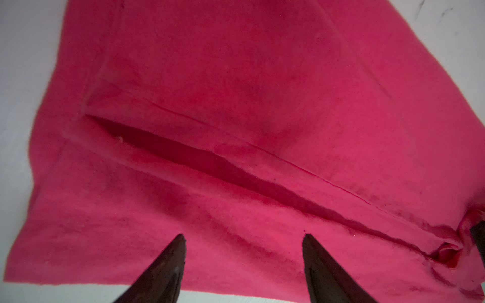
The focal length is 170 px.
How far should the end effector advance along its axis to be level with the cloth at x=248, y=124 (mm)?

About 43 mm along the axis.

In the wrist view, how should the gripper be shifted to sit in line with the cloth (mm)?

Slide 5 mm to the right and 52 mm up.

